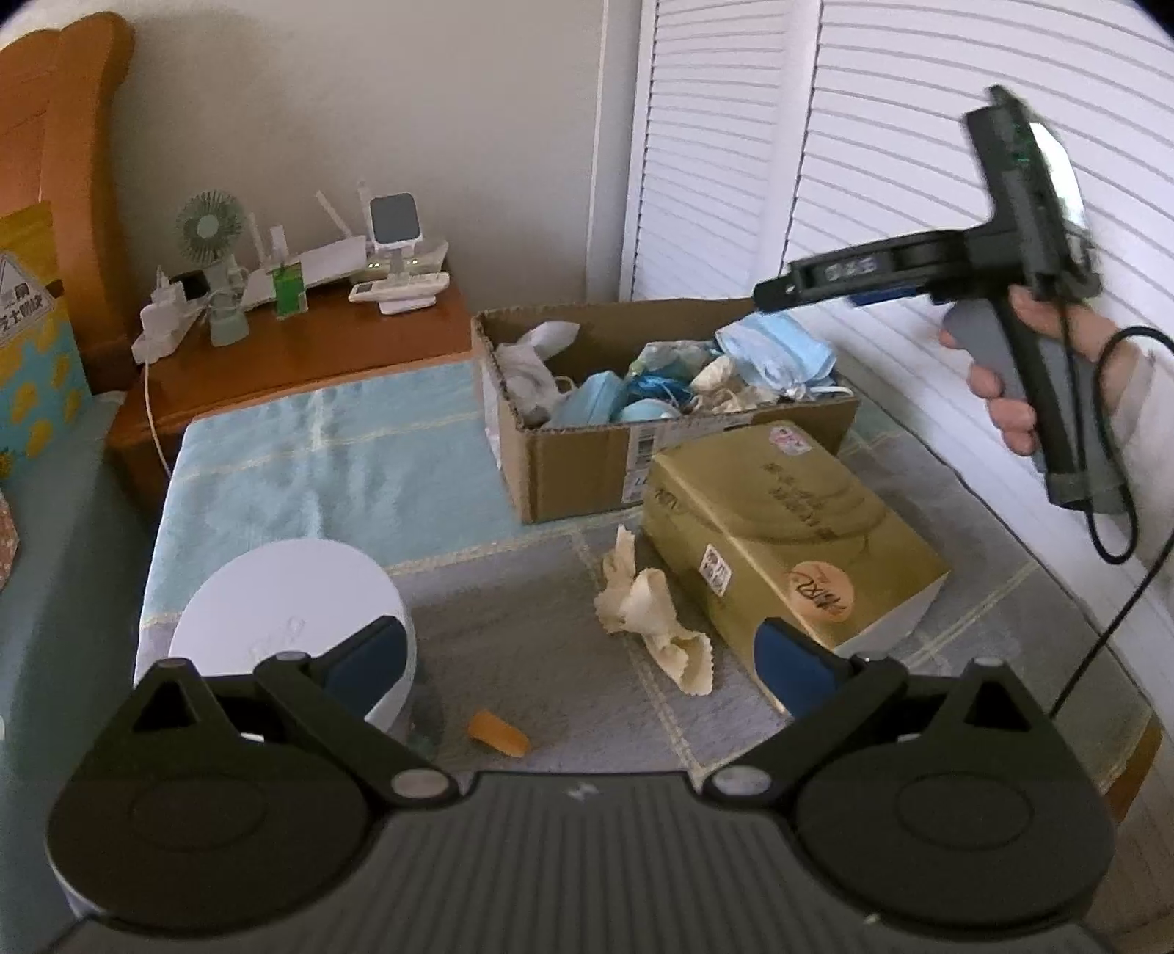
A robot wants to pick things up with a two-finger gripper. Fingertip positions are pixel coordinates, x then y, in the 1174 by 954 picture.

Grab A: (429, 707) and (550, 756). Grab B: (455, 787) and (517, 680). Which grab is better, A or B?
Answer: B

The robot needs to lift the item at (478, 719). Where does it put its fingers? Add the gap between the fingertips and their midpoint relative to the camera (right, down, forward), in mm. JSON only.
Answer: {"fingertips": [[478, 770], [519, 707]], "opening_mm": 34, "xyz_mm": [-34, 102, 213]}

